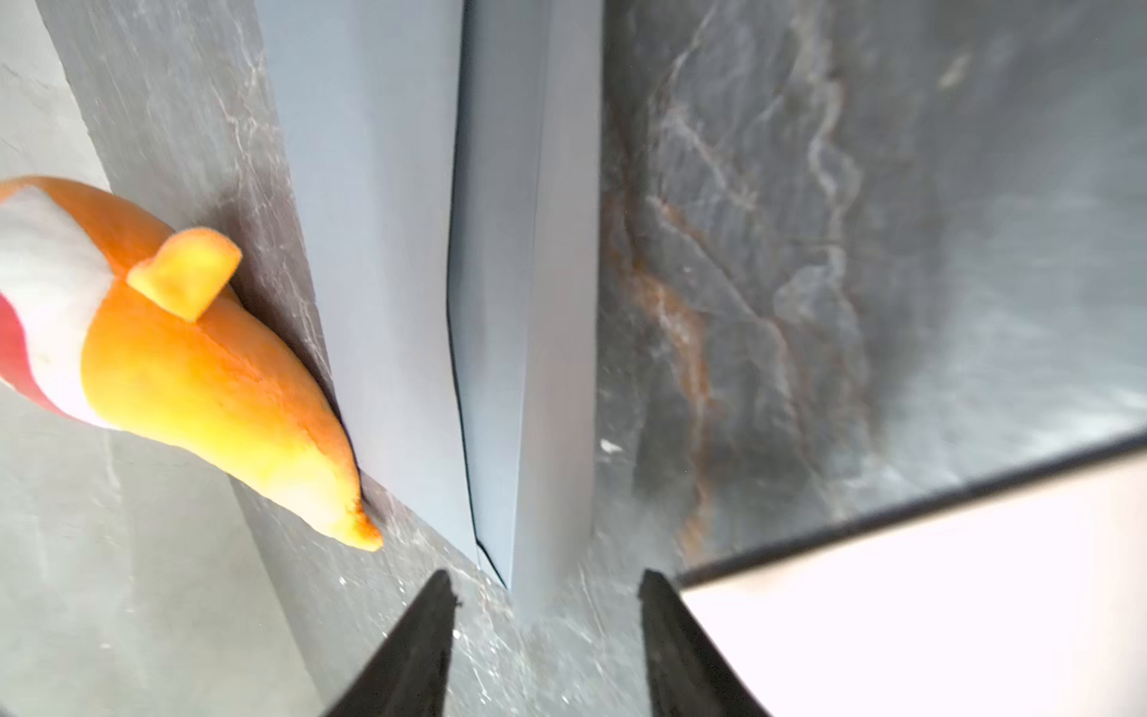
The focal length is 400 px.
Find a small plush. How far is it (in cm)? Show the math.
Position in the image: (133, 345)
Edge pixels: (156, 439), (240, 253)
Span in the image = sqrt((240 - 156)**2 + (439 - 253)**2) = 204 px
True span ~ 8.1 cm
Distance from the camera = focal length * true span / span in the image = 400 * 8.1 / 204 = 15.9 cm
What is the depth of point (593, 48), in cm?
7.6
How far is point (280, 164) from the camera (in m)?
0.152
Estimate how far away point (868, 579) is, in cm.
8.2
